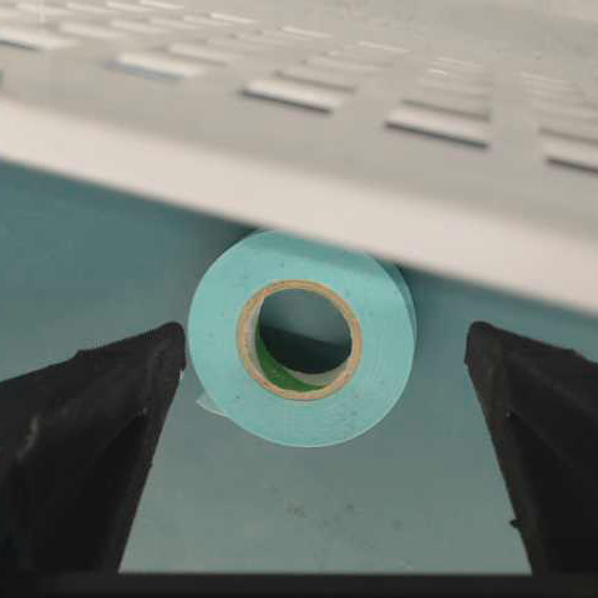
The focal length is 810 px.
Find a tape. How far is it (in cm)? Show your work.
Location: (292, 408)
Edges: (190, 316), (409, 370)
Size in pixels = √((409 − 190)² + (370 − 316)²) = 226 px
True size ≈ 5.3 cm
Distance = focal length × true size / size in pixels = 810 × 5.3 / 226 = 19.0 cm
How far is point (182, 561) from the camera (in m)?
0.23
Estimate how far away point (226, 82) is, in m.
0.09
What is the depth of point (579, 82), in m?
0.16
